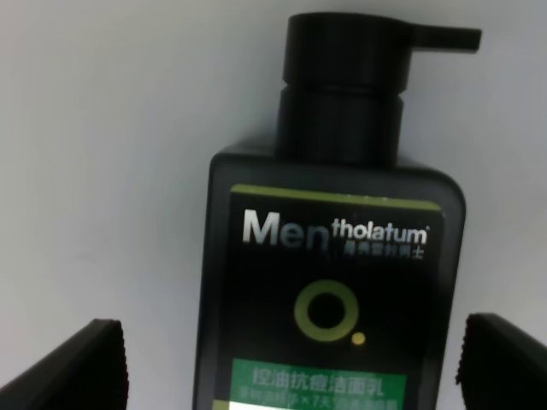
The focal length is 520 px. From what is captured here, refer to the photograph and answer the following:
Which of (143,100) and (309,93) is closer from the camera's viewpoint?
(309,93)

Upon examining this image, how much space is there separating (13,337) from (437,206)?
13.7cm

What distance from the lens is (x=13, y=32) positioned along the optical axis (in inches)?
5.91

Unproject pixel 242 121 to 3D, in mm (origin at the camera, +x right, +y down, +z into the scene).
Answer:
(-11, -26, 155)

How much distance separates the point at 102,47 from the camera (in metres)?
0.151

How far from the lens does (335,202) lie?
0.122 m

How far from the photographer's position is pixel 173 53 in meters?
0.151

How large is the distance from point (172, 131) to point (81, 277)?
55 millimetres

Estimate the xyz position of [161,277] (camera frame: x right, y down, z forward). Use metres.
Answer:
(-0.037, 0.022, 0.164)

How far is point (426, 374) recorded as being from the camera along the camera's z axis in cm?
13.1

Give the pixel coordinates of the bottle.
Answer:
(329, 282)

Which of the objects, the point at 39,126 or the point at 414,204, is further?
the point at 39,126

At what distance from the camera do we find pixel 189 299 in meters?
0.165

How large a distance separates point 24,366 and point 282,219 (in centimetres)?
10.7

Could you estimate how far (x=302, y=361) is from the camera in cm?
12.9

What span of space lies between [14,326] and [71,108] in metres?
0.072

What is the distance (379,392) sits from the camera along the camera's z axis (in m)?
0.131
